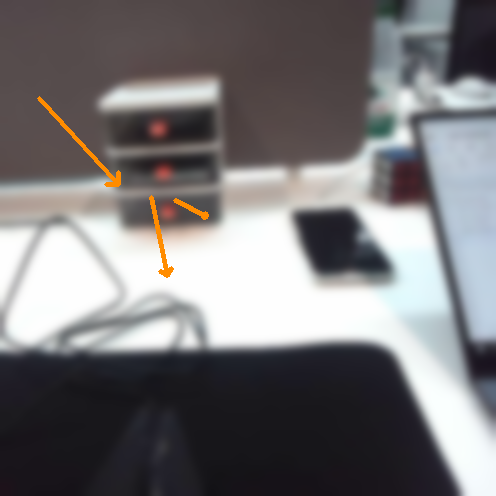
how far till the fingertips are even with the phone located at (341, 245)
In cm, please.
36.0 cm
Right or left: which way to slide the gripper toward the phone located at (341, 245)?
right
